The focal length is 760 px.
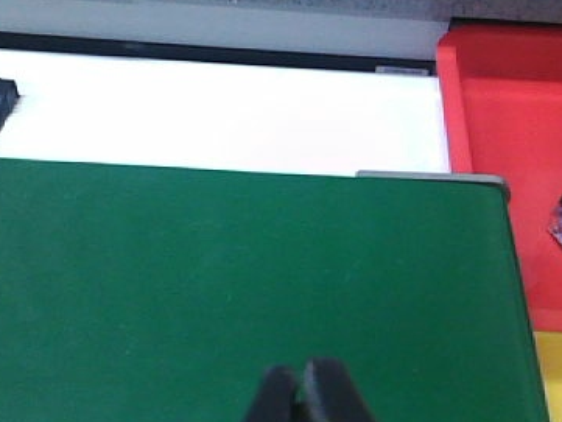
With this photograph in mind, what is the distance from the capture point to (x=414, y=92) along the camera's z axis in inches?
21.61

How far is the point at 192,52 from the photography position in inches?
22.37

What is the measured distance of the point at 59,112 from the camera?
20.56 inches

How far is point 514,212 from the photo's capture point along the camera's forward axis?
0.472 meters

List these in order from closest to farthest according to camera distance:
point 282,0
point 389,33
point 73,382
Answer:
point 73,382
point 282,0
point 389,33

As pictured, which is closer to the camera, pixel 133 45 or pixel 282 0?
pixel 282 0

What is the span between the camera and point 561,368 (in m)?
0.392

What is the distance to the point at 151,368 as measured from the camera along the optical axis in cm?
31.7

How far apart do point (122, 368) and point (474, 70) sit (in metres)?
0.352

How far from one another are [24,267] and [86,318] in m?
0.042

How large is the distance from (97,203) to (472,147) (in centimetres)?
25.8

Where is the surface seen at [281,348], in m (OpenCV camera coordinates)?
(0.000, 0.058, 0.325)

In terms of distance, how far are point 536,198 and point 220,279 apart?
234 millimetres

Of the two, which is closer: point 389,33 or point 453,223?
point 453,223

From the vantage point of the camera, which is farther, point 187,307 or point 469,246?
point 469,246

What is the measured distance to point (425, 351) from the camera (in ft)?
1.071

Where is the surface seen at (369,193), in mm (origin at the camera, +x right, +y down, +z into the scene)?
(45, -9, 384)

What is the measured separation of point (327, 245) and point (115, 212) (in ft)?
0.338

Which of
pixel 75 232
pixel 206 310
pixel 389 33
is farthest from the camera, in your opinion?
pixel 389 33

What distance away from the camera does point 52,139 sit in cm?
50.5

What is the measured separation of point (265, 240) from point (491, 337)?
111 mm

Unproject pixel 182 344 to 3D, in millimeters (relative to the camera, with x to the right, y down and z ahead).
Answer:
(-41, 57, 325)

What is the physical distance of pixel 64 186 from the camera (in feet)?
1.250
